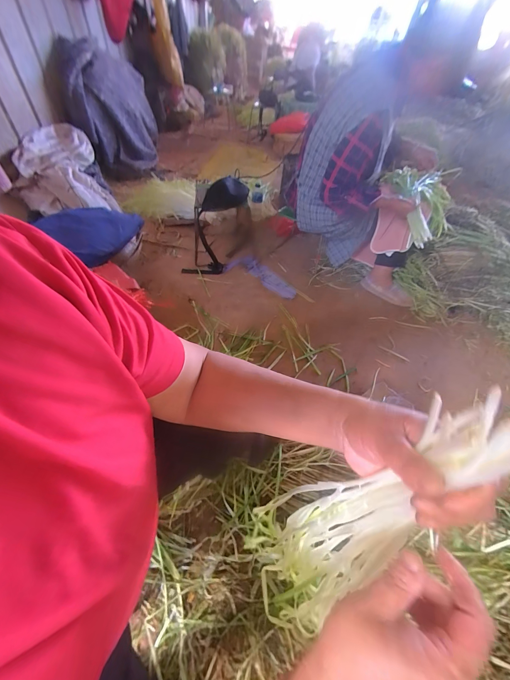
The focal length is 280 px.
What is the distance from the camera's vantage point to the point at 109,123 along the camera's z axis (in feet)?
5.80

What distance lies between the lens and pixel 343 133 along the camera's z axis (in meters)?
0.83

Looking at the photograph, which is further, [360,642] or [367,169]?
[367,169]

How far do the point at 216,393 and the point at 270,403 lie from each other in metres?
0.07

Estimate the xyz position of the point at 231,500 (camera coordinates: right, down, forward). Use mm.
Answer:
(-58, 410, 719)

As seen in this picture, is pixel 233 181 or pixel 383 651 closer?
pixel 383 651

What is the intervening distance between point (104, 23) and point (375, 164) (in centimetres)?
220.5

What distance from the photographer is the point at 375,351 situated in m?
1.09

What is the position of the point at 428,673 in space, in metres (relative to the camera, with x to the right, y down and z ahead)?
(0.096, 0.183, 0.155)

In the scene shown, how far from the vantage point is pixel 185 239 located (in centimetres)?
150.6

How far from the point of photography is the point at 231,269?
4.456 feet

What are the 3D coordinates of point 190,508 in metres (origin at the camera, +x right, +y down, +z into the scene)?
(-0.155, 0.410, 0.681)

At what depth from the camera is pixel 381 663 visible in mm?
165

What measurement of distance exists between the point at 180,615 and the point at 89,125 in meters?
2.44

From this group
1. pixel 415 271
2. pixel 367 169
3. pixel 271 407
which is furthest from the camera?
pixel 415 271

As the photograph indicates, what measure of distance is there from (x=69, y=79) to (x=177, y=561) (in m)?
2.44

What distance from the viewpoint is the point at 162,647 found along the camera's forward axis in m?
0.56

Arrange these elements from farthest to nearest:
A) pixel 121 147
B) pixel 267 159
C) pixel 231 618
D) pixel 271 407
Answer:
pixel 267 159, pixel 121 147, pixel 231 618, pixel 271 407

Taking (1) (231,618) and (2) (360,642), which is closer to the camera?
(2) (360,642)

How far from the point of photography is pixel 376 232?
3.689 feet

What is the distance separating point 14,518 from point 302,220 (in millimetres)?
1245

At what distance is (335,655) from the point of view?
0.18 m

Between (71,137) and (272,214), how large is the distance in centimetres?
122.7
